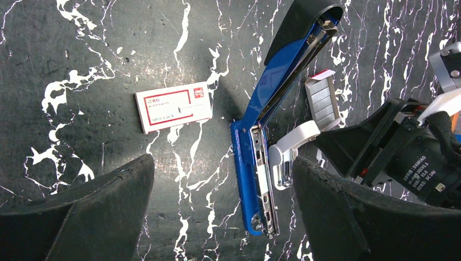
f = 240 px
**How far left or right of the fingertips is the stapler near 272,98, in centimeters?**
right: 4.4 centimeters

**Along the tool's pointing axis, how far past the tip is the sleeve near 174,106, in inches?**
3.2 inches

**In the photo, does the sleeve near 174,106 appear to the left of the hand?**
yep

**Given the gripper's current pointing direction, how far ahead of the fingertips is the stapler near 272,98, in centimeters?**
8.0 centimeters

